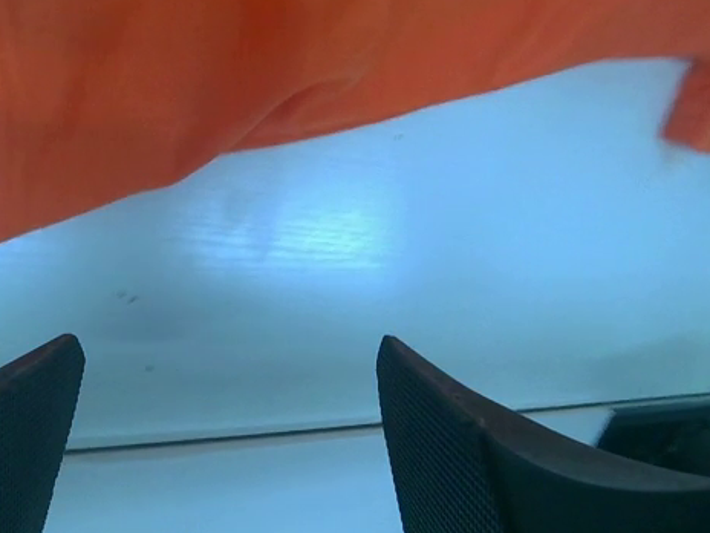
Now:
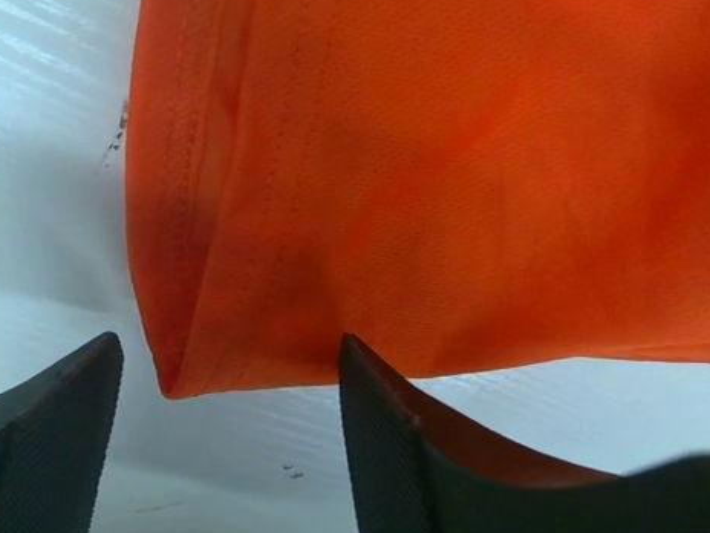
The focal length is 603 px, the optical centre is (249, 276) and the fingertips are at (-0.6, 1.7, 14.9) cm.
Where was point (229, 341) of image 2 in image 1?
[13, 201]
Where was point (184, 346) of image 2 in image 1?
out of view
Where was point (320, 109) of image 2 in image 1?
[16, 16]
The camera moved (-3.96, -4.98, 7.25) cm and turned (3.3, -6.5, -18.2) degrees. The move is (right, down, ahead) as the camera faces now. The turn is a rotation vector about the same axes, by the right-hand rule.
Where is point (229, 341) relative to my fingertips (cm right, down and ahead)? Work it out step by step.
Match in image 1: (13, 201)
Lens distortion: small
Without the rotation = (13, 201) rotated by (-3.3, 6.5, 18.2) degrees = (117, 181)
Parallax in y = 181 - 341 = -160 px
Pixels from centre = 181 - 276 = -95 px
Depth = (focal length × move down - pixels from centre × move ahead) / parallax = (603 × (-4.98) - (-95) × 7.25) / (-160) = (-3002.94 - (-688.75)) / (-160) = -2314.19 / (-160) = 14.5 cm
Right of the camera = (x - centre x) × depth / focal length = (229 - 249) × 14.5 / 603 = -0.5 cm
Down from the camera = (y - centre y) × depth / focal length = (341 - 276) × 14.5 / 603 = 1.6 cm
From the fingertips = (right, down, depth) - fingertips = (-0.5, 1.6, 14.5) - (-0.6, 1.7, 14.9) = (0.1, -0.1, -0.4) cm
Between the fingers? yes
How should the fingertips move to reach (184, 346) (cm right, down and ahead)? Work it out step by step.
Match in image 1: out of view, so can't triangulate
Depth by eye ≈ 15.4 cm
Right of the camera = (x - centre x) × depth / focal length = (184 - 249) × 15.4 / 603 = -1.7 cm
Down from the camera = (y - centre y) × depth / focal length = (346 - 276) × 15.4 / 603 = 1.8 cm
From the fingertips = (right, down, depth) - fingertips = (-1.7, 1.8, 15.4) - (-0.6, 1.7, 14.9) = (-1.1, 0.1, 0.5) cm
Between the fingers? yes
